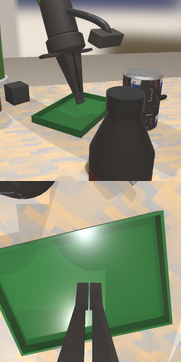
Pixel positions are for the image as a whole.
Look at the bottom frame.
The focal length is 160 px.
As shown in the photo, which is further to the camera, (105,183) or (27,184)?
(105,183)

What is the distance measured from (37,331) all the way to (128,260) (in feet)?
0.428

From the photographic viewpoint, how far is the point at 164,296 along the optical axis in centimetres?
17.1

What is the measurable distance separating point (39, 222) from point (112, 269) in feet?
0.273

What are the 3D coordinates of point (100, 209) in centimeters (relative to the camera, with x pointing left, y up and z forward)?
(-0.9, 5.8, 14.9)

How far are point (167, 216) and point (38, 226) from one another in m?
0.123

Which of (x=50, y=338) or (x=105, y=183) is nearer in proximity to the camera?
(x=105, y=183)

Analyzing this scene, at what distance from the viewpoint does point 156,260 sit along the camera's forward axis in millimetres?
163

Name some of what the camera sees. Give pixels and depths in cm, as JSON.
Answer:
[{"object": "tray", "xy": [92, 256], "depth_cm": 16.0}]

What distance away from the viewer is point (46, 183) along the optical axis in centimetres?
12.3

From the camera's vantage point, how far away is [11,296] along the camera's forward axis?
0.170 metres

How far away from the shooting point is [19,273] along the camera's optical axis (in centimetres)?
16.3

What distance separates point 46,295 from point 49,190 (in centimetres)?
10.2

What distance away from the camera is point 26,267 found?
16.1cm

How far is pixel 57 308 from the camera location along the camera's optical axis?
176 millimetres

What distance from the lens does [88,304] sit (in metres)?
0.176

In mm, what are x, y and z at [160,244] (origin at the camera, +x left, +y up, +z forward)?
(-66, 26, 152)

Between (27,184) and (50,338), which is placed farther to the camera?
(50,338)
